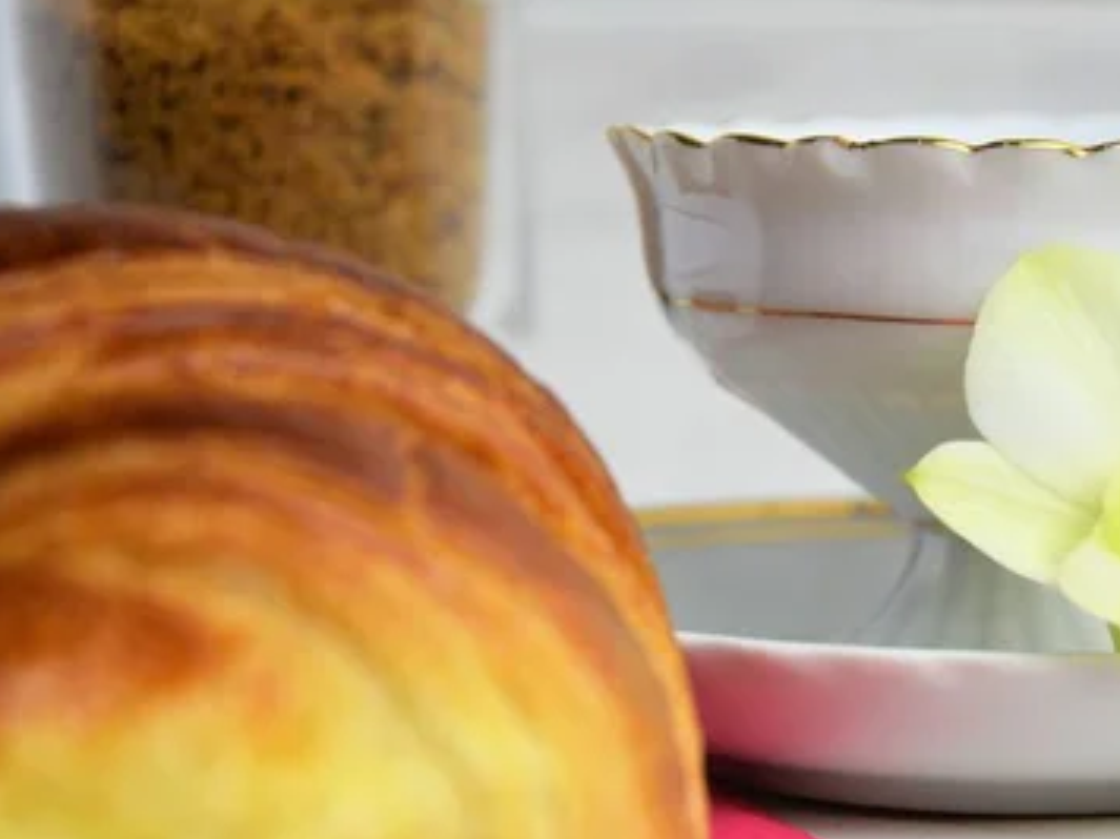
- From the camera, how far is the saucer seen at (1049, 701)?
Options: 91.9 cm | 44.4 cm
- 44.4 cm
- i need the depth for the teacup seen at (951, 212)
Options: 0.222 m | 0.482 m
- 0.482 m
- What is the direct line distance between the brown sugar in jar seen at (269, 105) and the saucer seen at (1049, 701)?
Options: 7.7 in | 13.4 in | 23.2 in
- 7.7 in
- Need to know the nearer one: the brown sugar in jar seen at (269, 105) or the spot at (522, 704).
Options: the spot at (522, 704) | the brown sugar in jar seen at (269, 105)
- the spot at (522, 704)
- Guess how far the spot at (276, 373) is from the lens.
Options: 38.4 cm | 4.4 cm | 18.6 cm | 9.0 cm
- 38.4 cm
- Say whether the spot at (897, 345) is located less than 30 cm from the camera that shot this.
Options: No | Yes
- No
